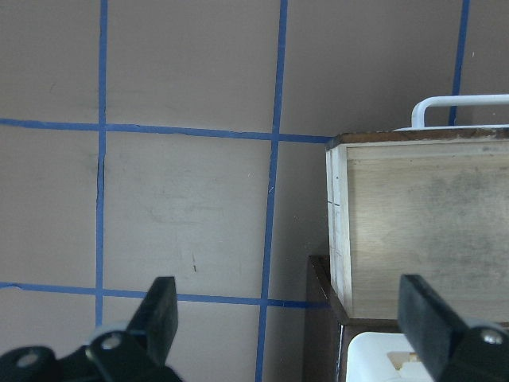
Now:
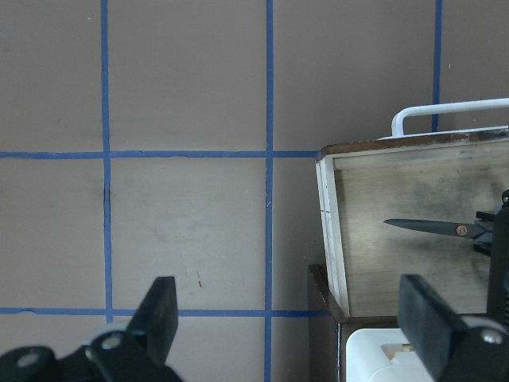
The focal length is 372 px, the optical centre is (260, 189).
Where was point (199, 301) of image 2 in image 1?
[193, 285]
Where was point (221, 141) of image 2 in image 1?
[225, 120]
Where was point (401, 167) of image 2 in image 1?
[416, 160]
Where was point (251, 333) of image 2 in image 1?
[245, 321]
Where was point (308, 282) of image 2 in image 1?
[308, 273]
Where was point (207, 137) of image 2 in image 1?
[210, 115]
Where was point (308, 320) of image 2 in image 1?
[305, 311]
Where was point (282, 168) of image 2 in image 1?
[288, 152]
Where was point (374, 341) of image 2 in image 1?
[379, 348]
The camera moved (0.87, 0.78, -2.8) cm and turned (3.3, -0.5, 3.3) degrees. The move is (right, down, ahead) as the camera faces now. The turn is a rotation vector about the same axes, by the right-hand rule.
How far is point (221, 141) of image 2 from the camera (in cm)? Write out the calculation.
In image 1: (225, 120)
Lens distortion: small
With the camera's turn undone = (225, 120) rotated by (-3.3, 0.5, -3.3) degrees = (225, 144)
Disparity in x = 225 - 221 = 4 px, too small to triangulate
Depth by eye ≈ 54.1 cm
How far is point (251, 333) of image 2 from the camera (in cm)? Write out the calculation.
In image 1: (245, 321)
Lens distortion: small
With the camera's turn undone = (245, 321) rotated by (-3.3, 0.5, -3.3) degrees = (256, 346)
Disparity in y = 346 - 333 = 13 px
Pixels from centre = 346 - 189 = 157 px
Depth = (focal length × move down - pixels from centre × move ahead) / disparity = (372 × 0.78 - 157 × (-2.8)) / 13 = (290.16 - (-439.6)) / 13 = 729.76 / 13 = 56.1 cm
